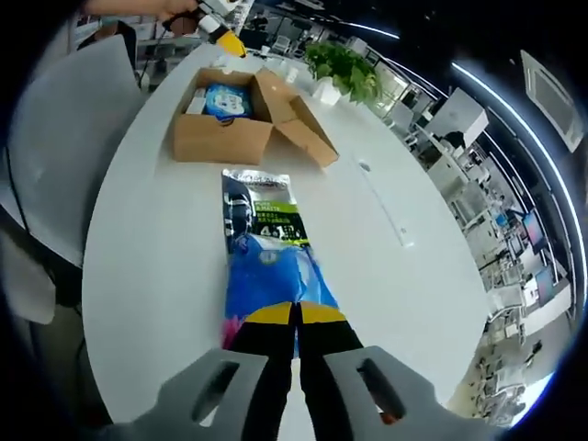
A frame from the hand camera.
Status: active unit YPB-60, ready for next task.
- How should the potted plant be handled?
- Keep it upright, gripping the pot.
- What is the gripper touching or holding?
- A shiny blue and black packet.
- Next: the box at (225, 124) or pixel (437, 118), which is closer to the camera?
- The box at (225, 124)
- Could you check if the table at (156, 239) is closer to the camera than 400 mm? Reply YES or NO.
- YES
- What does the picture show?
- A wrist-camera view of a white table in an office, with a shiny packet near the gripper, an open cardboard box and a green potted plant.
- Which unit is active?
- YPB-60
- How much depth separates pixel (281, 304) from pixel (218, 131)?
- 148 mm
